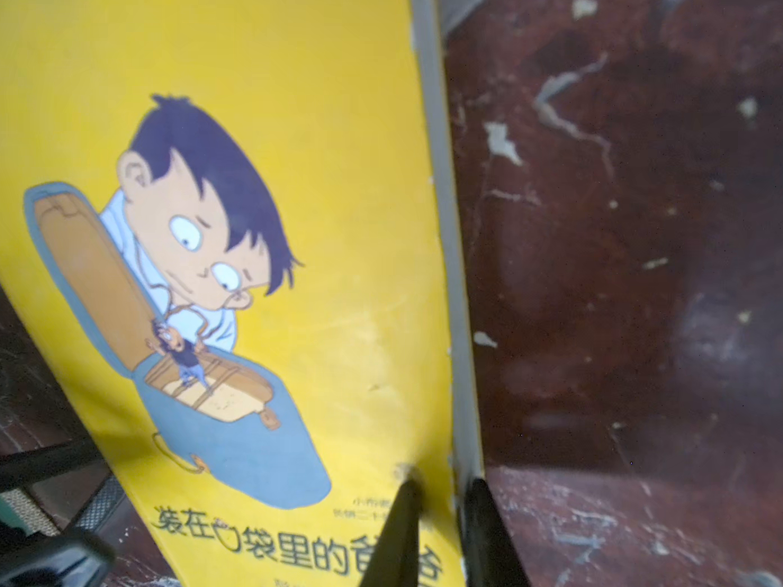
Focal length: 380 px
> The bright yellow book: nearer than 6 in to the end effector's fingertips?
Yes.
